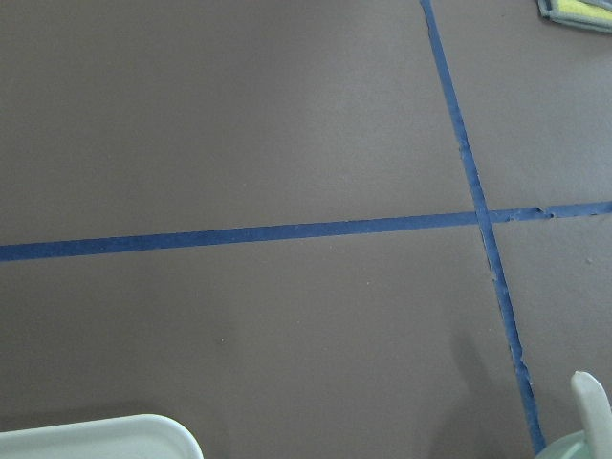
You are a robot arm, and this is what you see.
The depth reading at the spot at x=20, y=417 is 243 mm.
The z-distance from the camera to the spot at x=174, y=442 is 247 mm.
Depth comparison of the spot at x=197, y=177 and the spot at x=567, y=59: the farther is the spot at x=567, y=59.
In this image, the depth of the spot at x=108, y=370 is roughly 258 mm.
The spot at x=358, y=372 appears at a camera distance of 283 mm.
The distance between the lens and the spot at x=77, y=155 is 291 mm.
